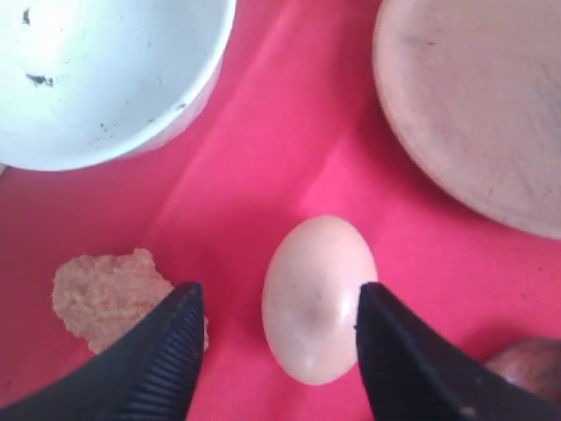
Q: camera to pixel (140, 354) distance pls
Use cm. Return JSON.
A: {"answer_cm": 8.0}
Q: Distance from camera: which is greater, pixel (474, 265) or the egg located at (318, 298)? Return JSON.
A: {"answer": "pixel (474, 265)"}
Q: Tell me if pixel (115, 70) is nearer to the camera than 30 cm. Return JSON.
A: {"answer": true}
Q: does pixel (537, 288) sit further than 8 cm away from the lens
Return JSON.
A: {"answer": true}
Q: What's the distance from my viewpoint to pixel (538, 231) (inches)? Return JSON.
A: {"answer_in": 6.2}
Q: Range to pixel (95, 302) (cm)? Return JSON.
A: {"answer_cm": 16.7}
